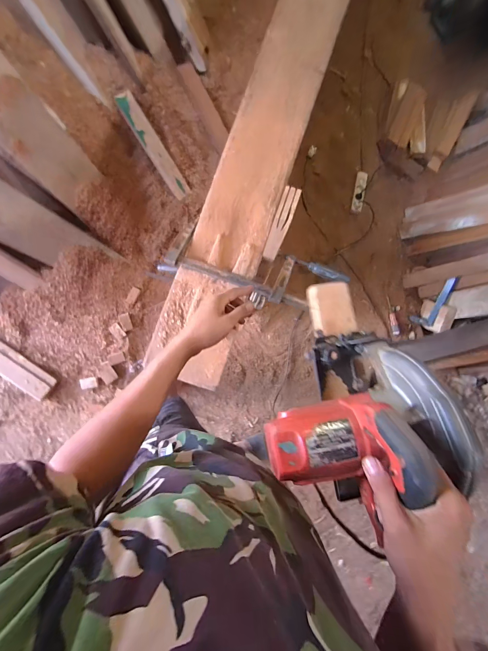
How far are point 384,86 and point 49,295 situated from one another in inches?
77.91

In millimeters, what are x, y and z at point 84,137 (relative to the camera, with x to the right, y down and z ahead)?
(-624, -733, 1142)

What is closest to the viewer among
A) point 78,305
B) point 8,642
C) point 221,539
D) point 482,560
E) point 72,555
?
point 8,642

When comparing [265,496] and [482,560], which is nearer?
[265,496]

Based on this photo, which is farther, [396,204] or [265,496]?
[396,204]

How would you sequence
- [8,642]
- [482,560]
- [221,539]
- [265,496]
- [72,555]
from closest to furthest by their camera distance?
[8,642]
[72,555]
[221,539]
[265,496]
[482,560]

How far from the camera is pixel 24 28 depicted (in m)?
0.905

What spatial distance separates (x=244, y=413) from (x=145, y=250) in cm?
87.1

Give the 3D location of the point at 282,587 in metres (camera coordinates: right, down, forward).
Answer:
(0.030, 0.202, 0.225)

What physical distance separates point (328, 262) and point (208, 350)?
103.7cm

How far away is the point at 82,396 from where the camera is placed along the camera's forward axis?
130.9 cm

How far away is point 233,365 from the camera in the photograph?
138.6cm

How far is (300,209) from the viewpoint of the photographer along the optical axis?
1505 mm

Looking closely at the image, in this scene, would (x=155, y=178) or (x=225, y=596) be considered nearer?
(x=225, y=596)

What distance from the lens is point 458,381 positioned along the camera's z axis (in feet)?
4.663

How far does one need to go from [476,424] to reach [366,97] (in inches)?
70.67

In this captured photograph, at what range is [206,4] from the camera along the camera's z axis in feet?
4.154

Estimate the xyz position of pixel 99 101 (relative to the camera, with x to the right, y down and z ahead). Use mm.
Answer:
(-552, -856, 1120)

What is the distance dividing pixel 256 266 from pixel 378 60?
170.8cm

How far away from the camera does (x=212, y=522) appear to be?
0.240 metres

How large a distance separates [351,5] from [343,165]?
3.275ft

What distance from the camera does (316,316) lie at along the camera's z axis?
19.73 inches

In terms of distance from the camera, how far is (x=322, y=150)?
1.623m
